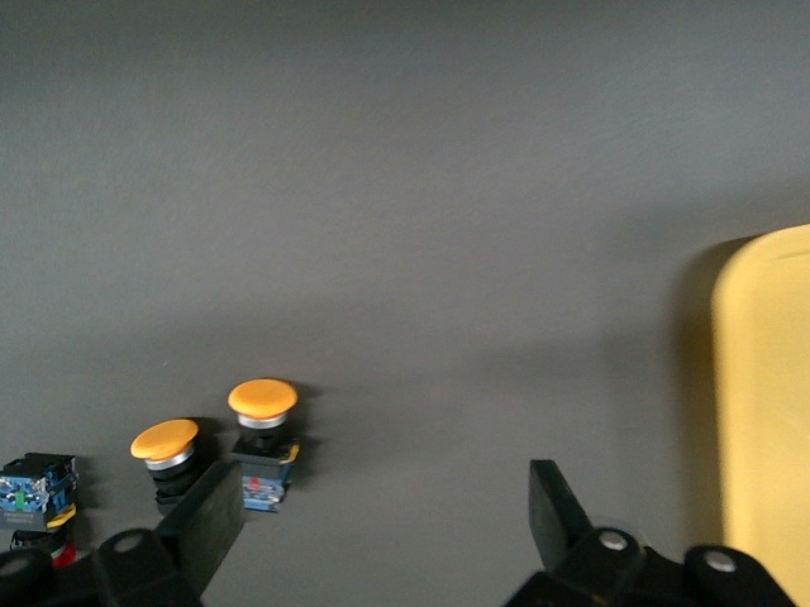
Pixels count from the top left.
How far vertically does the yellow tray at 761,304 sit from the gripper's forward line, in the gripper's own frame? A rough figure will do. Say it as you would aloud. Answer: up: two inches
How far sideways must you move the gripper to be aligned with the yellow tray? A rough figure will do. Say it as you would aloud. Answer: right: nine inches
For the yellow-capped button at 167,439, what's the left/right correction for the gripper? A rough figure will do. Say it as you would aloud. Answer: left: five inches
